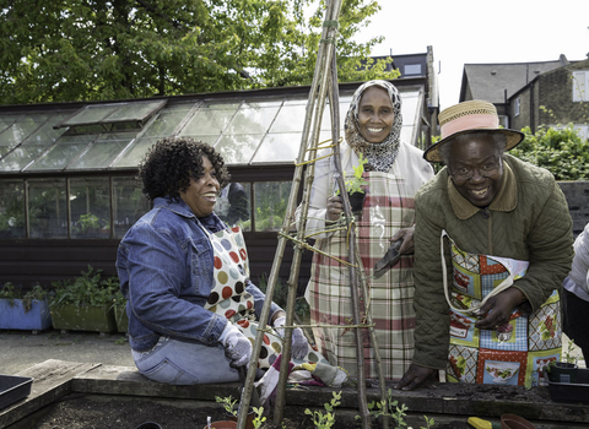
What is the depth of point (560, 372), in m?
1.837
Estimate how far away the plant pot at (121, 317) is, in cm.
620.7
